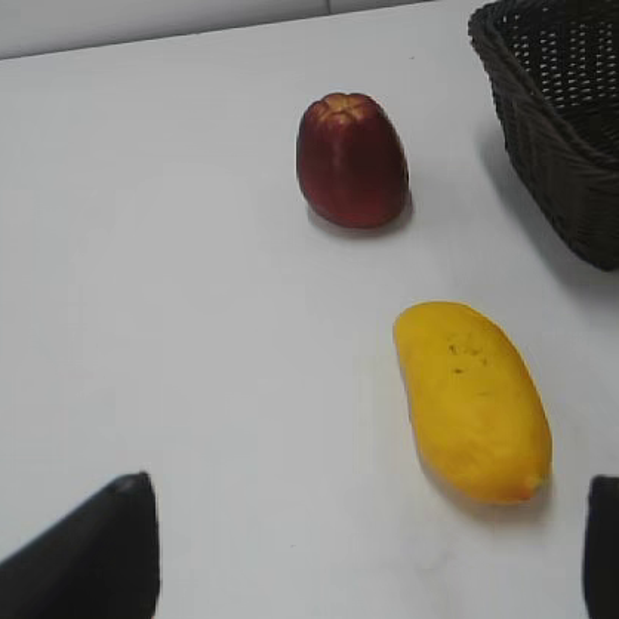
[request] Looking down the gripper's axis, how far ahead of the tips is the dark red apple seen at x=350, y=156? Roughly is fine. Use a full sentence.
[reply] For the fingertips to be even with the dark red apple seen at x=350, y=156, the arm must advance 35 cm.
